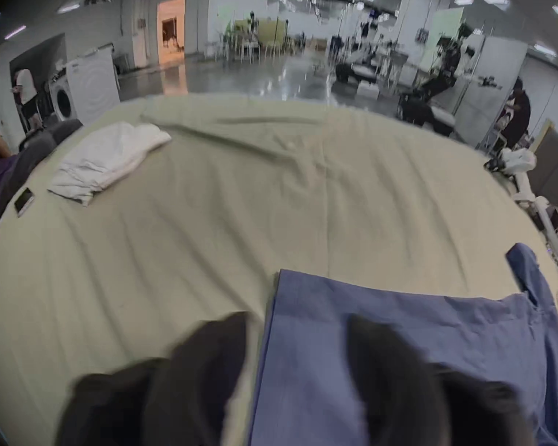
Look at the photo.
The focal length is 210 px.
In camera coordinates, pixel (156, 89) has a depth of 257.6 cm.
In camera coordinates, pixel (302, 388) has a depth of 12.1 cm.
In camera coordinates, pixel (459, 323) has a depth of 14.5 cm.
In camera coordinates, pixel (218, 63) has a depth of 369.0 cm.
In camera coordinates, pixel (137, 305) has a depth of 15.3 cm.
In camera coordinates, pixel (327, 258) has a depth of 19.8 cm.
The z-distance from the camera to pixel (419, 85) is 163.6 cm.
